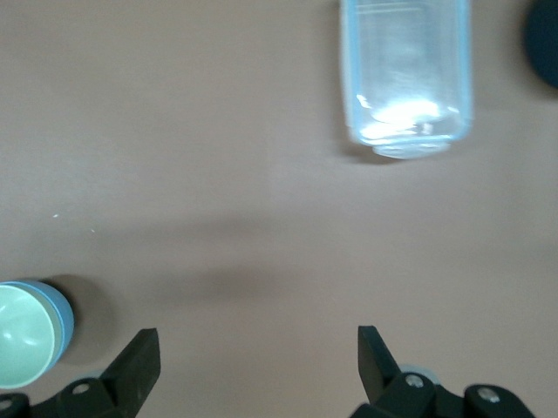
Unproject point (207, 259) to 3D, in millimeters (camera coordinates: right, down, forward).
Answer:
(-107, 70, 485)

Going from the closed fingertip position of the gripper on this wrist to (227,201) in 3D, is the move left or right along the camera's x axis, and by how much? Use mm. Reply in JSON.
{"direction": "left", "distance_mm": 65}

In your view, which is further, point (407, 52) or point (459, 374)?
point (459, 374)

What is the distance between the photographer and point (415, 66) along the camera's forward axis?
0.40 metres

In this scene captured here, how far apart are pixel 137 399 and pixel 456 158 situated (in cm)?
46.0

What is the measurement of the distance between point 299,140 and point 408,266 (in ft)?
0.76

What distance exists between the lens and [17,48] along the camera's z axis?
0.47m

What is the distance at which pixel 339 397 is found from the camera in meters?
0.49

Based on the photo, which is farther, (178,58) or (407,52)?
(178,58)

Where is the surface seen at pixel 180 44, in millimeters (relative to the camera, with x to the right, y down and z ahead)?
(-139, -227, 460)

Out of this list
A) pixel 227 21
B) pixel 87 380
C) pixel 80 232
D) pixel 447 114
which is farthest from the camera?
pixel 80 232

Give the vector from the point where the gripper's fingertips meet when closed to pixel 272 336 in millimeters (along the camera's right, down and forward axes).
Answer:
(-2, 124, 326)

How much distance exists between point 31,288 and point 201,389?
0.28 meters

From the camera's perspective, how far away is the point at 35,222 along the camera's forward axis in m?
0.49

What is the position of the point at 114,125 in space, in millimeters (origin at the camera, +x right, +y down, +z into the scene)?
(-235, -120, 474)

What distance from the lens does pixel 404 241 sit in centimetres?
46.8

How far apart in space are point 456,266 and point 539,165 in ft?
0.57

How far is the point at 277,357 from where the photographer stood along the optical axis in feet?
1.61

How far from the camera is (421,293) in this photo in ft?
1.55

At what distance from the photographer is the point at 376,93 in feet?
1.33

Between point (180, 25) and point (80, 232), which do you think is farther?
point (80, 232)

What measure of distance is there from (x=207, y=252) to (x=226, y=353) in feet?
0.51

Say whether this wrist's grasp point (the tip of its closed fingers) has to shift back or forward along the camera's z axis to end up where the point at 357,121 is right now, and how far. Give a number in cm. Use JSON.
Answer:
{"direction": "forward", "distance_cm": 24.4}

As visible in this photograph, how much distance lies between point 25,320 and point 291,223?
1.316 ft

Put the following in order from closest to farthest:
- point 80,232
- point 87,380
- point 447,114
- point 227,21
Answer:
point 87,380 → point 447,114 → point 227,21 → point 80,232

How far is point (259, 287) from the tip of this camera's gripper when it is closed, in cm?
32.5

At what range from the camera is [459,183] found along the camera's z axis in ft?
1.50
